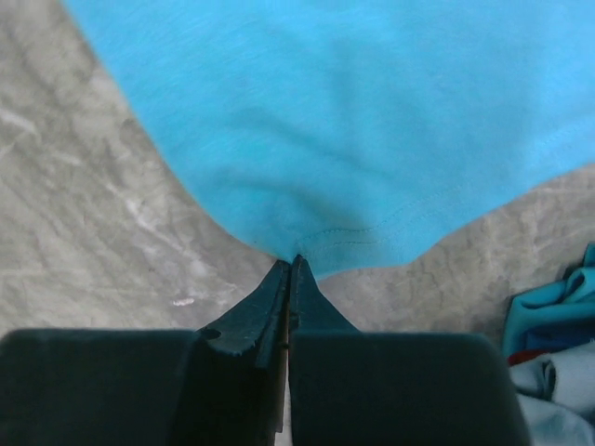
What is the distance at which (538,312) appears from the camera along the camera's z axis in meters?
0.172

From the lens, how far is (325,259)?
149 millimetres

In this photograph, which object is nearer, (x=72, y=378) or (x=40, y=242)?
(x=72, y=378)

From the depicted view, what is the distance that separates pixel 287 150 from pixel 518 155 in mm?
85

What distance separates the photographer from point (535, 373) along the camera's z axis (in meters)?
0.135

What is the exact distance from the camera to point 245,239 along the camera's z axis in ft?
0.459

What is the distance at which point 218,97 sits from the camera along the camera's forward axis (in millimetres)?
111

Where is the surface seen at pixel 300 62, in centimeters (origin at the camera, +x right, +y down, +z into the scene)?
(-0.1, -4.7, 10.9)

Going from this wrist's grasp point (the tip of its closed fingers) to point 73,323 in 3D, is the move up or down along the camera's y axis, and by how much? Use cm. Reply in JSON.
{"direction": "down", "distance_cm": 2.6}

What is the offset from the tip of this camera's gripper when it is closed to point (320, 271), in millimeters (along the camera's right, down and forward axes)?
(12, 3, 2)

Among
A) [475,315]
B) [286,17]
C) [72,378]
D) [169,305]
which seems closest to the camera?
[72,378]

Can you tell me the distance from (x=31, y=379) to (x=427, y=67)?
121 mm

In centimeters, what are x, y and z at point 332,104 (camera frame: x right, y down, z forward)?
(0.9, -3.7, 11.7)

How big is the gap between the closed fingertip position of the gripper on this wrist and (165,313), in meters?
0.060

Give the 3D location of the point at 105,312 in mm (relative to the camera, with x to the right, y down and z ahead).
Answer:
(-84, 39, 154)

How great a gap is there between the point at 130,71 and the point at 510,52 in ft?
0.382

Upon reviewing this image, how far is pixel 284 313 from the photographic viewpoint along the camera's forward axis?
9.2 centimetres

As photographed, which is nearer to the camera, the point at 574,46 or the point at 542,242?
the point at 574,46

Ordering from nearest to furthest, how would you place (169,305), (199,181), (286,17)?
(286,17) < (199,181) < (169,305)

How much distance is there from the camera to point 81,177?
0.121 meters

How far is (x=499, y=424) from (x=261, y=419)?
49mm

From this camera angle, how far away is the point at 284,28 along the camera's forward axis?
10.4 cm

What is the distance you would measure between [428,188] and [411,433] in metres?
0.119

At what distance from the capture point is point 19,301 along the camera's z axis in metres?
0.145

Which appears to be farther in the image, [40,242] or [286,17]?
[40,242]

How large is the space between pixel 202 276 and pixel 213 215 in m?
0.031

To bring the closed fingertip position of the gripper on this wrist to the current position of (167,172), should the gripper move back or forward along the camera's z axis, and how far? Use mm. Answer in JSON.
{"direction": "back", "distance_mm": 25}
